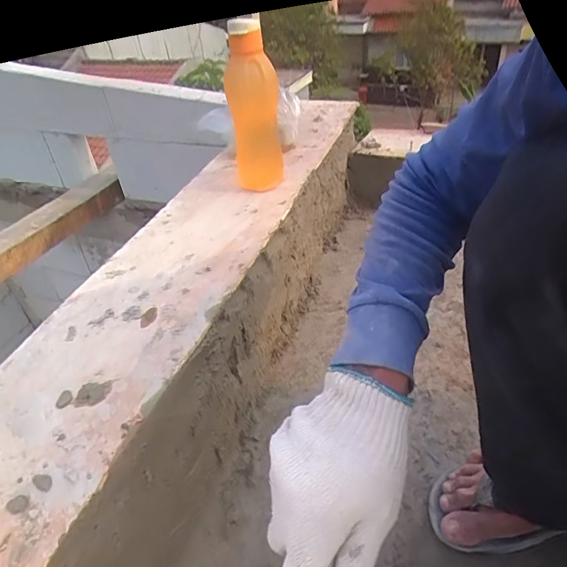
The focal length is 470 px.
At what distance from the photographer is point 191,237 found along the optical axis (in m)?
0.686

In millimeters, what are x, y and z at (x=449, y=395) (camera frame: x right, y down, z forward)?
(247, 166, 697)

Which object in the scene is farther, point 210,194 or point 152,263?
point 210,194

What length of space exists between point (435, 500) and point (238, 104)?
585 mm

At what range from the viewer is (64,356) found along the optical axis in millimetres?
515

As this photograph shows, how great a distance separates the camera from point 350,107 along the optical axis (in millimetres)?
1069

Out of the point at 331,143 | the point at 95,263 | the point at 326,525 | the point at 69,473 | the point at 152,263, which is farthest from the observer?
the point at 95,263

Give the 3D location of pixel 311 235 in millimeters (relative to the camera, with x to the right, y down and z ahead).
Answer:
(53, -91, 893)

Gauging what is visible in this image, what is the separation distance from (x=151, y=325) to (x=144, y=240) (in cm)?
18.9

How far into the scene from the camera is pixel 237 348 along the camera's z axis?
617 mm

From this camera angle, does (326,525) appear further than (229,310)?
No

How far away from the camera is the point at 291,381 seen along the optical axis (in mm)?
724

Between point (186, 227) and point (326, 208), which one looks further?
point (326, 208)

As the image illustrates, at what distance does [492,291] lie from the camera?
0.953 ft

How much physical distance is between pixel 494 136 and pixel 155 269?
44.1cm

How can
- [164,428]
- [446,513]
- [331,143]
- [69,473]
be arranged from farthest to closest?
[331,143] → [446,513] → [164,428] → [69,473]

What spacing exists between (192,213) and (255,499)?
432 mm

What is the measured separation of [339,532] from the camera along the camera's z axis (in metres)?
0.325

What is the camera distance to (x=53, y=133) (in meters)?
1.244

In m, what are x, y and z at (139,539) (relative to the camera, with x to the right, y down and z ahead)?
(-0.141, 0.250, 0.458)

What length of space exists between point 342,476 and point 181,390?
0.224 m

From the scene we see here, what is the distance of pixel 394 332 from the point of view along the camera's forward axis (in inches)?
14.83

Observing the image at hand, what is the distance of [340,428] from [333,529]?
0.067 m
